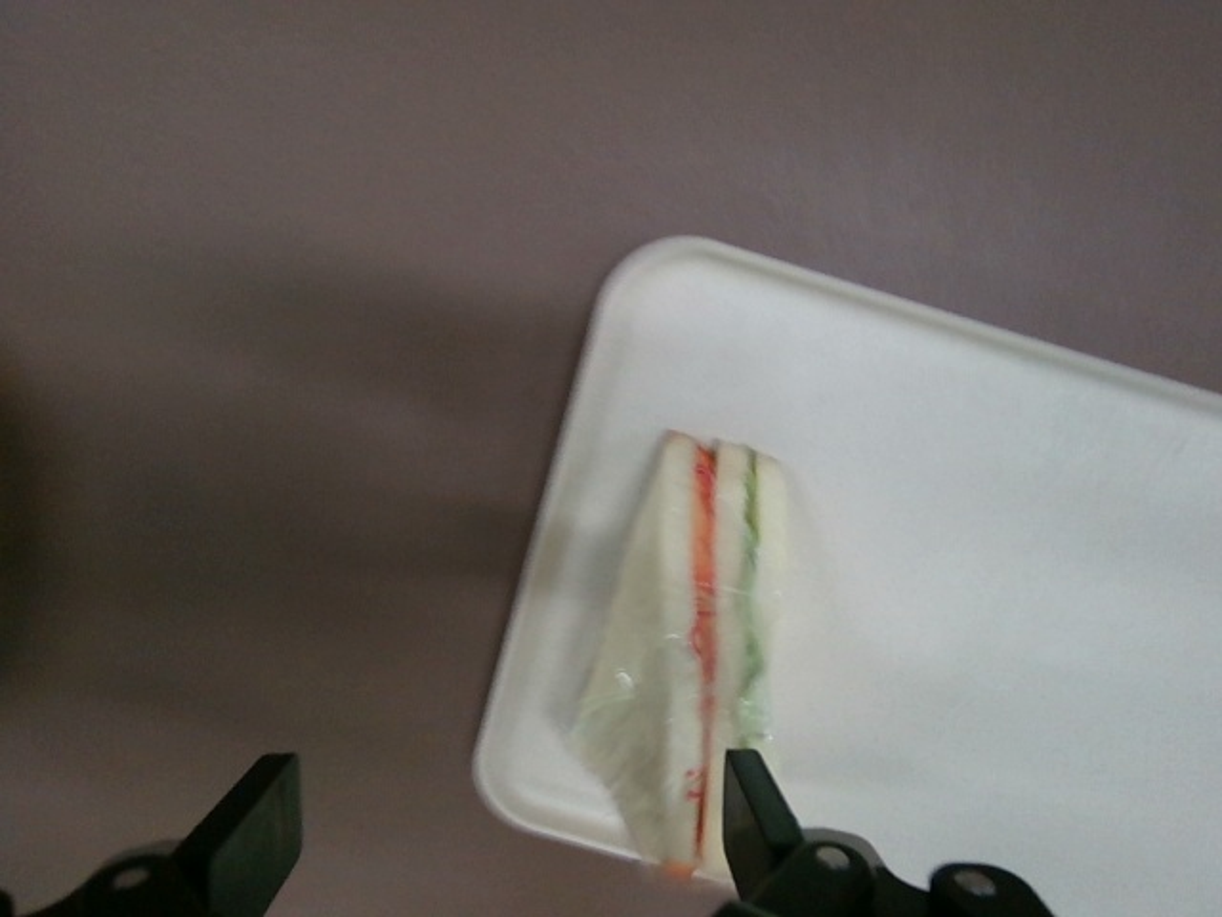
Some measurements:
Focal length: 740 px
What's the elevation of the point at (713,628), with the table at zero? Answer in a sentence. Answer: Its height is 0.038m.
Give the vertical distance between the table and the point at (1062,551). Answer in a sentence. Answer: It's 0.000m up.
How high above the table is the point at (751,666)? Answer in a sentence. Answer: It's 0.038m up.
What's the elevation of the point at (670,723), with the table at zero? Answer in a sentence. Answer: Its height is 0.057m.
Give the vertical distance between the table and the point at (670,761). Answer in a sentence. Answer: It's 0.064m up.
